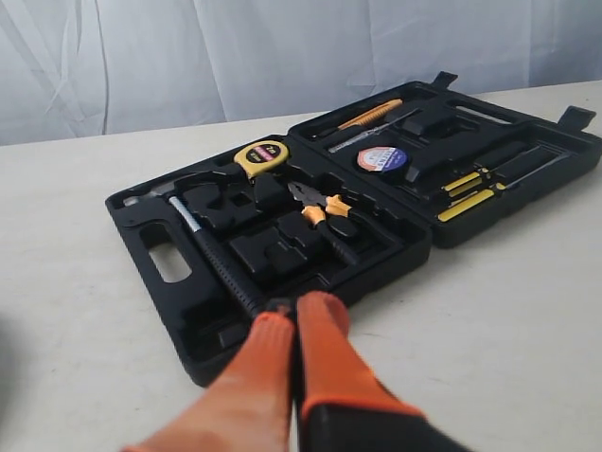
[INFO] measured depth of point (519, 412): 0.277 meters
[INFO] Euclidean point (172, 398)–point (309, 48): 0.538 meters
[INFO] point (509, 118) camera distance: 0.530 meters
[INFO] camera depth of point (309, 48): 0.686 meters
[INFO] depth of point (398, 258): 0.365 meters
[INFO] deeper of point (172, 398) and point (212, 255): point (212, 255)
[INFO] point (344, 289) depth (from camera): 0.345 meters
